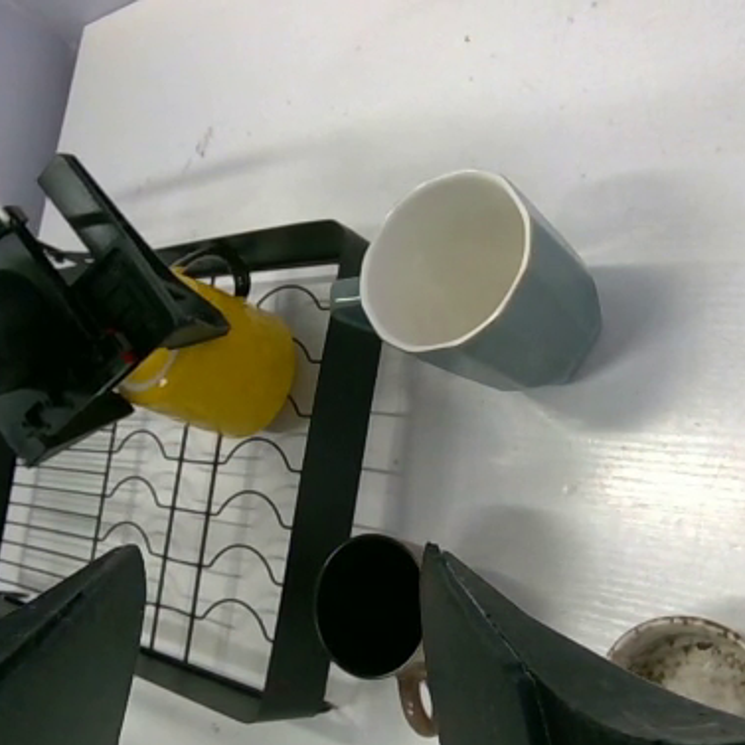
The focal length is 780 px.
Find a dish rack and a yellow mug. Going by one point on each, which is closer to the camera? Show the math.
Dish rack: at (236, 522), depth ≈ 52.9 cm
Yellow mug: at (226, 386), depth ≈ 46.7 cm
Depths: 46.7 < 52.9
Closer: yellow mug
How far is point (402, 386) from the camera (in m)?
0.47
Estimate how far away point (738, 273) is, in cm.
36.0
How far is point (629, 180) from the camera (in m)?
0.40
